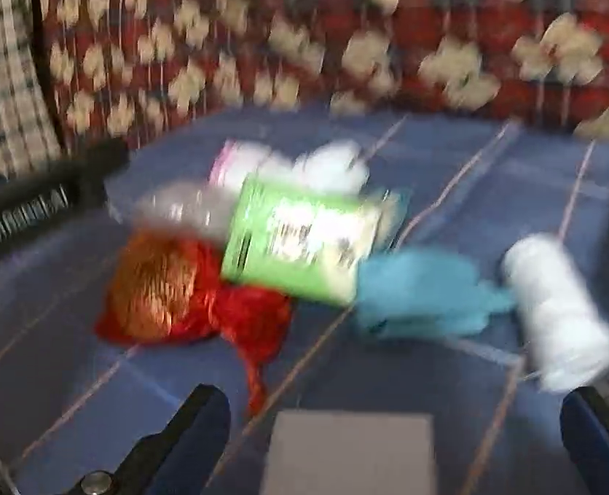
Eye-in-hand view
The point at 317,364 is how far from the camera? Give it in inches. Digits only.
7.7
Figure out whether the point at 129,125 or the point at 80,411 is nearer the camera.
point at 80,411
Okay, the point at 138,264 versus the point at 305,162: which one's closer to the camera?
point at 138,264
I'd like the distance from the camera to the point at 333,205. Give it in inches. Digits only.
8.2
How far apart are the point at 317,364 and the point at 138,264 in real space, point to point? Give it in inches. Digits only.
4.1
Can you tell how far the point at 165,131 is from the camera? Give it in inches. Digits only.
27.8
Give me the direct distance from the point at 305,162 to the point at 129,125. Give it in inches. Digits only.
23.4
